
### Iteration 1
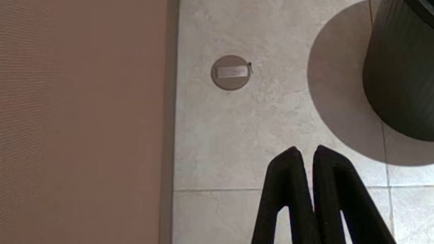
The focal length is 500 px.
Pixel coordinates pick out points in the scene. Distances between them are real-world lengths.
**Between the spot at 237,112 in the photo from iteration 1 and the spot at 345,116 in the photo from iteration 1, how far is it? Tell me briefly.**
approx 6.5 in

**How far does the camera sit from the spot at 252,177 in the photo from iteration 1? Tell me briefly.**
It's 28.7 in away.


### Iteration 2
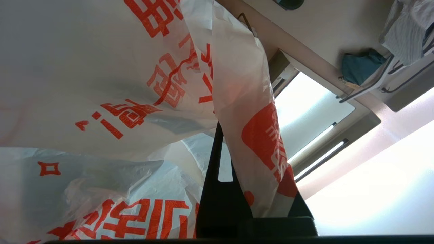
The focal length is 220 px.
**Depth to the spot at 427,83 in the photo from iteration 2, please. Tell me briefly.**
Approximately 40.1 in.

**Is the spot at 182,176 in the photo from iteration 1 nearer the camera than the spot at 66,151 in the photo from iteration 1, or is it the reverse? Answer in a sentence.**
The spot at 66,151 in the photo from iteration 1 is nearer the lens.

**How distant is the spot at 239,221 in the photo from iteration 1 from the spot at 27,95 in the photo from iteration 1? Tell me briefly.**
My estimate is 17.2 in.

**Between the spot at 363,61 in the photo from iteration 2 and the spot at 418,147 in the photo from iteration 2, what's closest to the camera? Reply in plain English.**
The spot at 363,61 in the photo from iteration 2, it seems.

